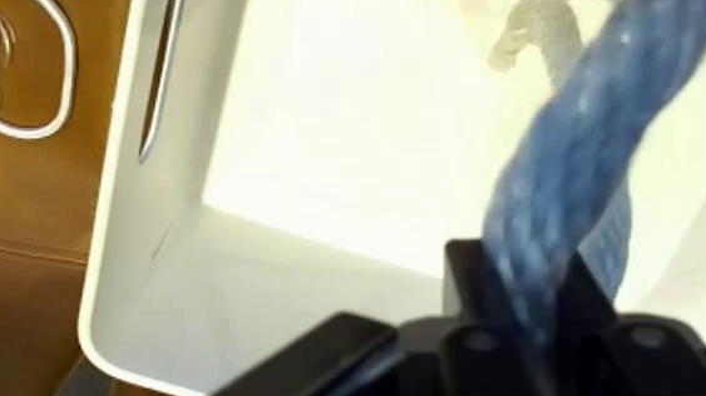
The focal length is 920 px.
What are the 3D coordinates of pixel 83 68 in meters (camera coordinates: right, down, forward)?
(-0.163, -0.078, 0.558)

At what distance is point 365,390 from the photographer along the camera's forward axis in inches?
4.54

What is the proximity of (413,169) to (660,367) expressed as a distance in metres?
0.426

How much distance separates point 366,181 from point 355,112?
44mm

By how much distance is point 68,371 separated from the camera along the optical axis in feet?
1.779

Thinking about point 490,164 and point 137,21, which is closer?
point 137,21

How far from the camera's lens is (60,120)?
56.9cm

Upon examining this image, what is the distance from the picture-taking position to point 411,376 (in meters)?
0.127

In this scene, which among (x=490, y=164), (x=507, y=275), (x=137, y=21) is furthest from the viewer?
(x=490, y=164)

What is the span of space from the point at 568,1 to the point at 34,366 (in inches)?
14.24

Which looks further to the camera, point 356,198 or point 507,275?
point 356,198

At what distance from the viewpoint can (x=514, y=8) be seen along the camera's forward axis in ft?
1.622

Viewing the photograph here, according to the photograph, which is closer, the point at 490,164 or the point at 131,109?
the point at 131,109

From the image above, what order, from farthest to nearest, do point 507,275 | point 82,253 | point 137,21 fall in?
point 82,253
point 137,21
point 507,275

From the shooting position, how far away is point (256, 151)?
1.798 feet

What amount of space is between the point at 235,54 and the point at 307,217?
11.1cm

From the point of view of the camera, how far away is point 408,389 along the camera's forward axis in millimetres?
124

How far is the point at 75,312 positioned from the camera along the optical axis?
556mm

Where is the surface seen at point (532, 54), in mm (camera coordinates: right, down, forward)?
(98, -79, 506)

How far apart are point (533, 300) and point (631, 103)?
39mm

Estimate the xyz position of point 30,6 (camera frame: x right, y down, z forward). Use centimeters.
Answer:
(-19.0, -11.3, 54.6)

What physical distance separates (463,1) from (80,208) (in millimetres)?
272

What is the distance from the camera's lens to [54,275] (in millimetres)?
576
